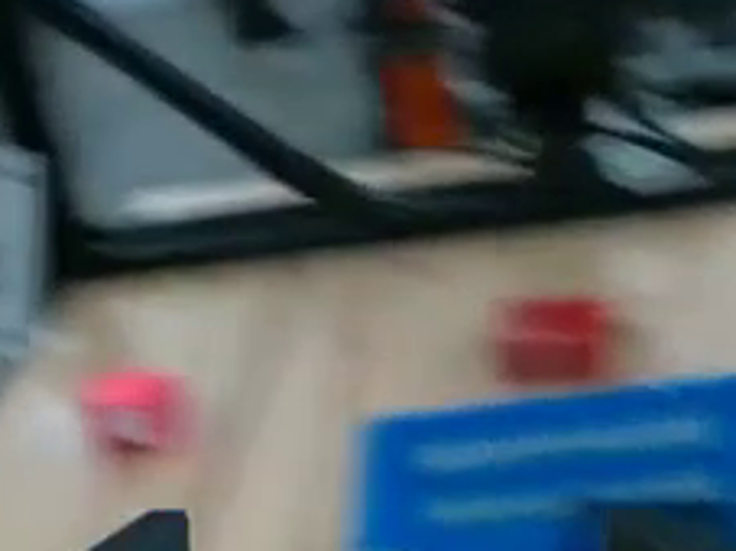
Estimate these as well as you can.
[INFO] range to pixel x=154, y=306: 690 mm
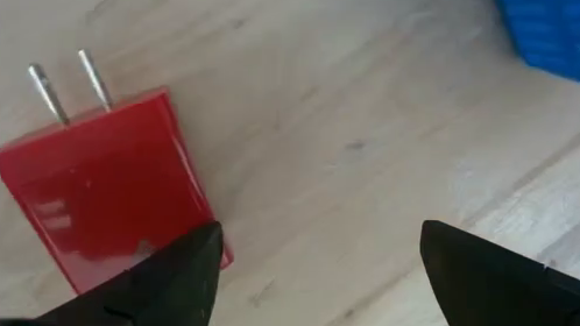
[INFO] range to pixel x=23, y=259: 126 mm
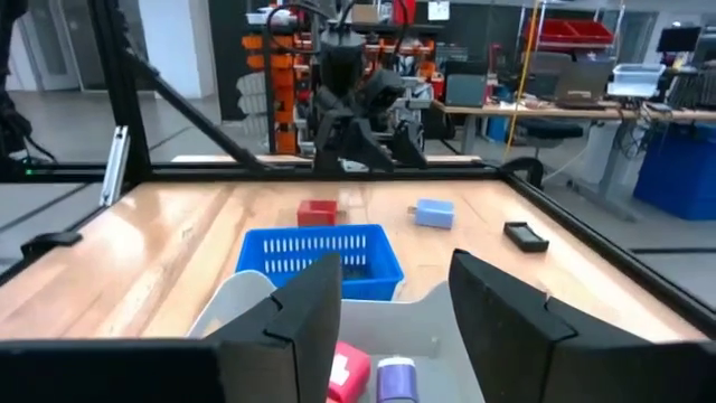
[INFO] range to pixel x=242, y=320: 64 mm
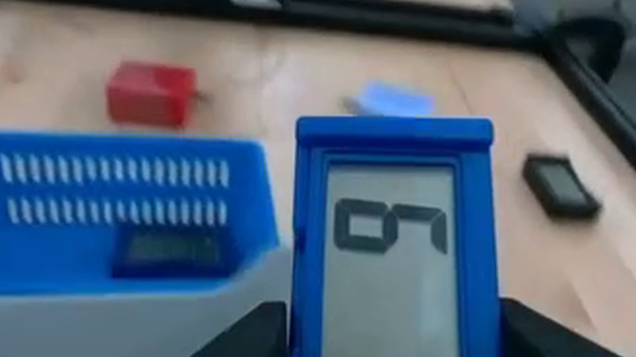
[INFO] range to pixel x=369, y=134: 103 mm
